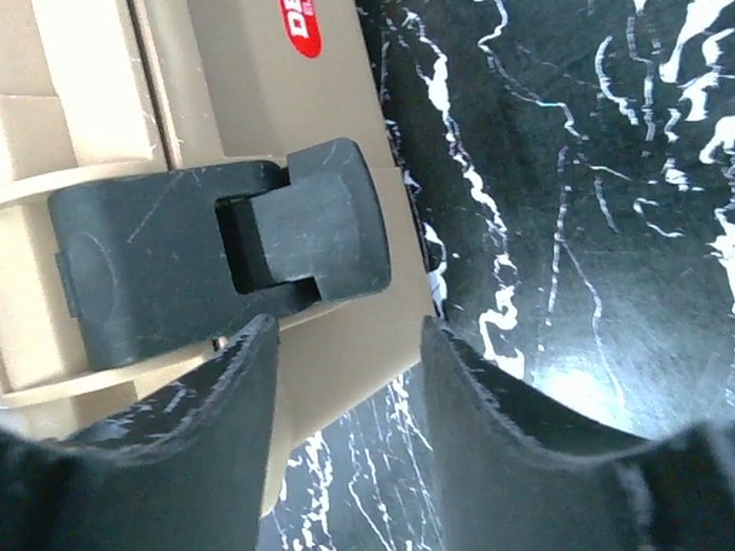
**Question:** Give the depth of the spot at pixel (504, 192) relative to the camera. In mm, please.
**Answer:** 287

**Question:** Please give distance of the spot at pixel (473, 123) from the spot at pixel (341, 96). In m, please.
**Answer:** 0.070

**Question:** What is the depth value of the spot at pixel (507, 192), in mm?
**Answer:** 286

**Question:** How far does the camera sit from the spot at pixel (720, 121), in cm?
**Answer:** 22.6

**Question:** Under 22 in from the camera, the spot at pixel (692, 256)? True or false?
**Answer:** true

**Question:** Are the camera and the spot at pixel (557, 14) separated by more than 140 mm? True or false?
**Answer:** true

